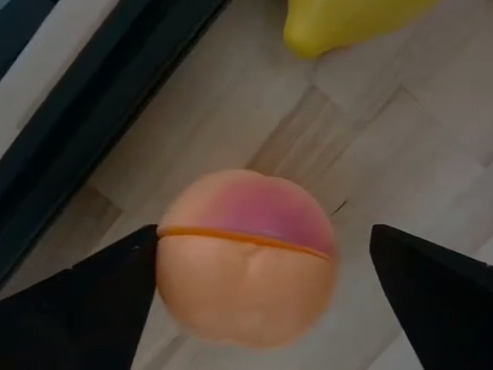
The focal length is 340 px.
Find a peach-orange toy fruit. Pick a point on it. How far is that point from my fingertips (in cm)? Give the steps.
Where the fingertips would meet: pixel (268, 244), depth ≈ 11.0 cm
Peach-orange toy fruit: pixel (248, 264), depth ≈ 8.3 cm
Ahead = object depth − fingertip depth = 8.3 − 11.0 = -2.7 cm
Right of the fingertips ≈ -0.7 cm
Down from the fingertips ≈ 0.0 cm
Straight-line distance = √(ahead² + right² + down²) = √((-2.7)² + (-0.7)² + 0.0²) = 2.8 cm
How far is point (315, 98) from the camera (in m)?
0.116
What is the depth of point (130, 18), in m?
0.090
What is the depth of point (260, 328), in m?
0.087
